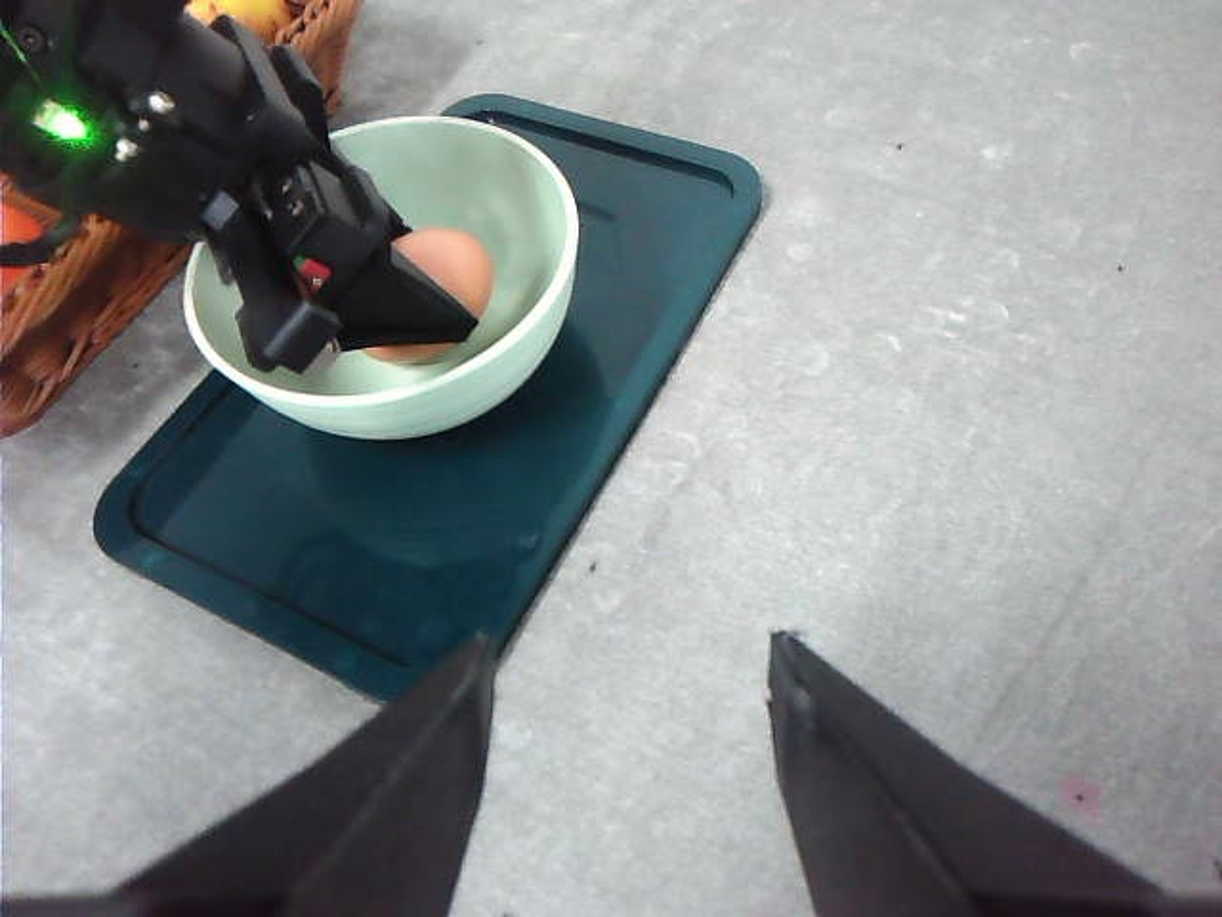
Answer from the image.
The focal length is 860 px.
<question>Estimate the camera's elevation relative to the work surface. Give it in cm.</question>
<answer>26.8 centimeters</answer>
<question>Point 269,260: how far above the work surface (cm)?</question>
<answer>9.7 centimeters</answer>
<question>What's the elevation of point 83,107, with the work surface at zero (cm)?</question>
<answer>14.3 centimeters</answer>
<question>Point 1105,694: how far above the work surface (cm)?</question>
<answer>0.0 centimeters</answer>
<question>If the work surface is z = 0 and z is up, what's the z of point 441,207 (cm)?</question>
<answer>3.7 centimeters</answer>
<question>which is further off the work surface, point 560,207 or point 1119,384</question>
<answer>Point 560,207</answer>
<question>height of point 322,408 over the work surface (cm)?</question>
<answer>5.8 centimeters</answer>
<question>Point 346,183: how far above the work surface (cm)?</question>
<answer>9.7 centimeters</answer>
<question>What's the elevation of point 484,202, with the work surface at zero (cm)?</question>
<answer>3.9 centimeters</answer>
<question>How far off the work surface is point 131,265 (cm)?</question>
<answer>2.6 centimeters</answer>
